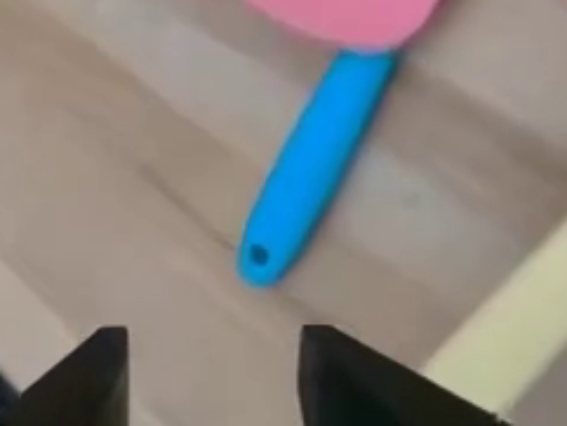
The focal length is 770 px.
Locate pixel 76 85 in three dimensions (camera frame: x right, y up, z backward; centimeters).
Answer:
(-7.0, 4.3, -25.2)

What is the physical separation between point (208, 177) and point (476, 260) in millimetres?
80

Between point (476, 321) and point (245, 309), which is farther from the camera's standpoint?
point (245, 309)

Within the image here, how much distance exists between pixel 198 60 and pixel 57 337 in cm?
11.9

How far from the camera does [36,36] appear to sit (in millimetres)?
258

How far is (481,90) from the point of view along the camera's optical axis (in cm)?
19.2

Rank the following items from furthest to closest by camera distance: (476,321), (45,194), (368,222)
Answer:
(45,194)
(368,222)
(476,321)

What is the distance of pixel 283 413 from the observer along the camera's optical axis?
0.759 feet

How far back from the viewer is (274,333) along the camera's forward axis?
0.752 feet

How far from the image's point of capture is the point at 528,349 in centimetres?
17.4

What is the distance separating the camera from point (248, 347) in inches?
9.21

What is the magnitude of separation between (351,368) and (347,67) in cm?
12.1

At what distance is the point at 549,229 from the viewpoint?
0.191 meters

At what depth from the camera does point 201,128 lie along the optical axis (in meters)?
0.230

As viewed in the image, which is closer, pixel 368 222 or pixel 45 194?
pixel 368 222

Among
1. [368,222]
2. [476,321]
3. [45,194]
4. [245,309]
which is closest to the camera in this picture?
[476,321]

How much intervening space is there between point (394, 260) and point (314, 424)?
0.111m

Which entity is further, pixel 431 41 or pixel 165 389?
pixel 165 389

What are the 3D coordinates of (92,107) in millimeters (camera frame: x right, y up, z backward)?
(-64, 35, -250)

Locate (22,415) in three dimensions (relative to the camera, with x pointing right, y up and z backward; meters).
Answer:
(-0.026, -0.020, -0.072)

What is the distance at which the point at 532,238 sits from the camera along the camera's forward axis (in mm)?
192

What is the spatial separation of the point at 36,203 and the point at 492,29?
0.539ft

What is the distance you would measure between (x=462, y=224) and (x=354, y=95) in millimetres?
42
